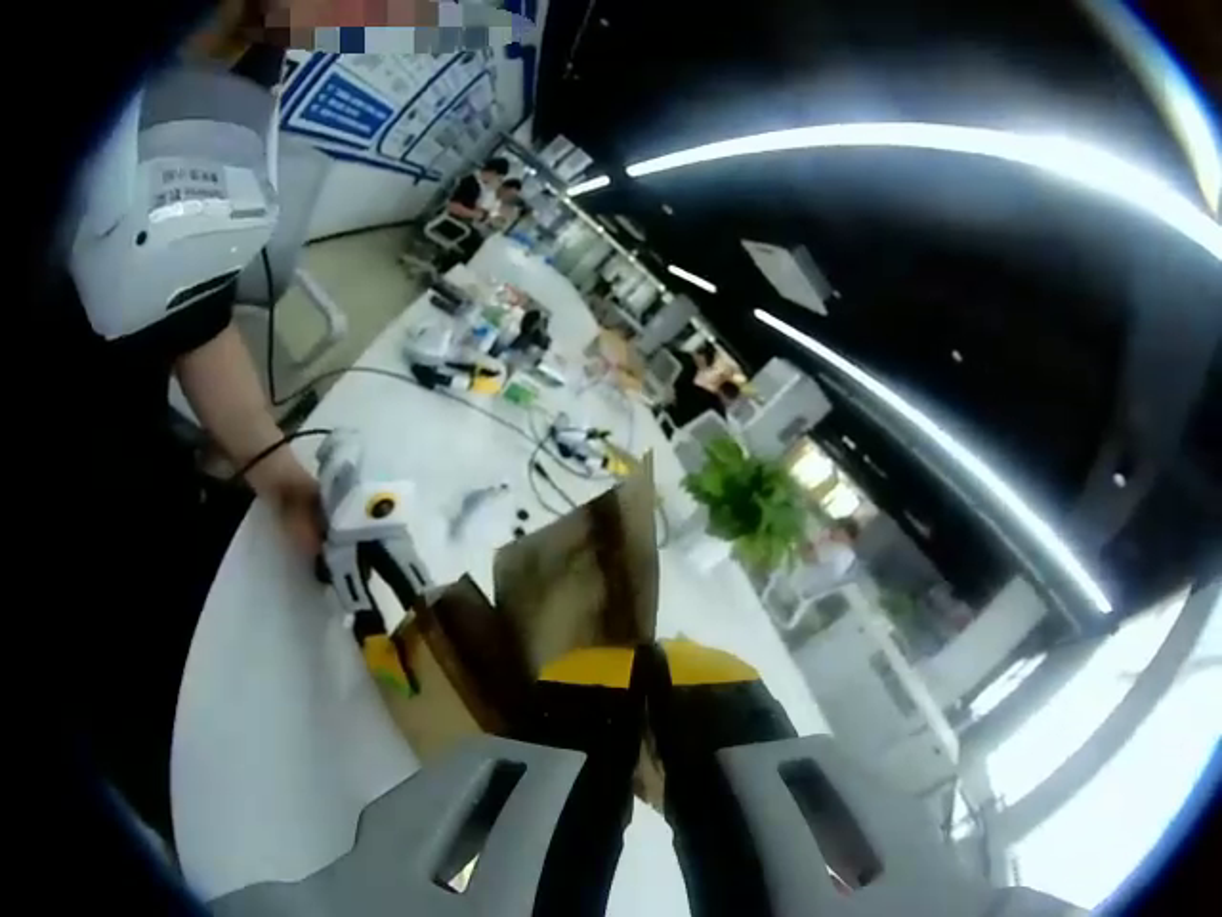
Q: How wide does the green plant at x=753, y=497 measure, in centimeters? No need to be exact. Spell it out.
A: twenty-two centimetres
